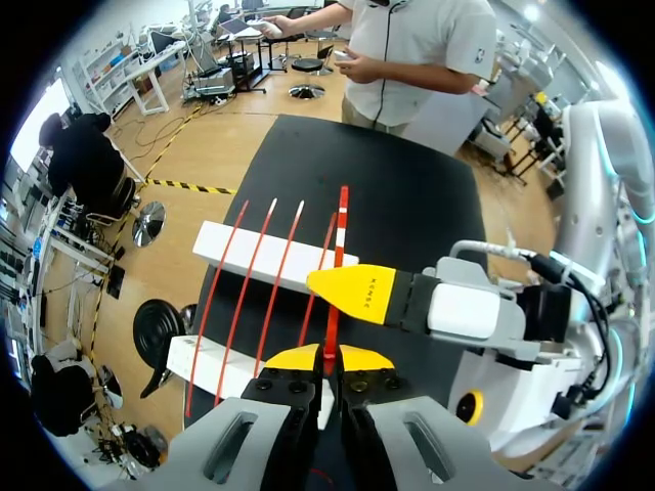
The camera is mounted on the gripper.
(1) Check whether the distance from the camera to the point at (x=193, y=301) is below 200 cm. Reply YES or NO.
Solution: YES.
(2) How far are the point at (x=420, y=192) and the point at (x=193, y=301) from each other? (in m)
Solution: Roughly 1.297 m.
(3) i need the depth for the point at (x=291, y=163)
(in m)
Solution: Roughly 0.525 m.
